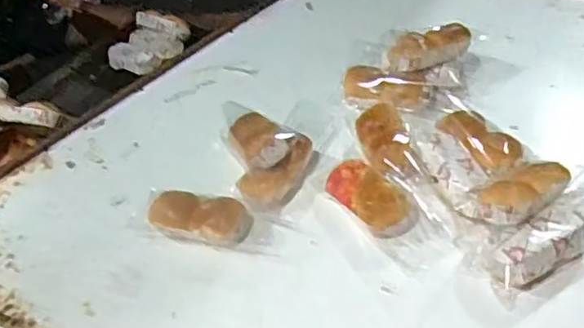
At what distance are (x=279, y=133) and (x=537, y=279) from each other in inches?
16.63

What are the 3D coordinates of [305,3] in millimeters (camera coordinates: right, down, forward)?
(29, -353, 1409)

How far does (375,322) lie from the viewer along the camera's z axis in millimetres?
787

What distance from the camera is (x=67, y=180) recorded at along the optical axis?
1043 mm

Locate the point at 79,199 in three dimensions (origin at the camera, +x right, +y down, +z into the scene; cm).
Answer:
(-33.2, 5.6, 99.2)

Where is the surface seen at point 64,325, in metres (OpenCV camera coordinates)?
(-0.296, 0.212, 0.826)

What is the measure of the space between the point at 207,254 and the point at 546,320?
1.457 ft

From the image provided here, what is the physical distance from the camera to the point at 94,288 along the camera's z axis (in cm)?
86.0

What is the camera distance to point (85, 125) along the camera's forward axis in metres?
1.162

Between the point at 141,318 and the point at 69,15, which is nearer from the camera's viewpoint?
the point at 141,318

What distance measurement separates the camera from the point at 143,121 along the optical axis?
3.719 ft

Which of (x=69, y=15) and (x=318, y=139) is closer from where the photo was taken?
(x=318, y=139)

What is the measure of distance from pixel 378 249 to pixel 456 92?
36.6 cm

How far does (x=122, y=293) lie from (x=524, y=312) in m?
0.514

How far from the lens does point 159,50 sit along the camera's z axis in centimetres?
159.0

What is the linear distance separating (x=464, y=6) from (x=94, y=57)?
3.116 feet

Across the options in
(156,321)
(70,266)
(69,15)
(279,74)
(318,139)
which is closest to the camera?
(156,321)

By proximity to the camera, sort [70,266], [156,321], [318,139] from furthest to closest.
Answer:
1. [318,139]
2. [70,266]
3. [156,321]

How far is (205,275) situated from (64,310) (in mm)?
192

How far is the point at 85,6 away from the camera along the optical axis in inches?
65.06

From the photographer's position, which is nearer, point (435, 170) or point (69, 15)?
point (435, 170)

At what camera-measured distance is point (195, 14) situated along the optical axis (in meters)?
2.577

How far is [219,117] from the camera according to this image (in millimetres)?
1129
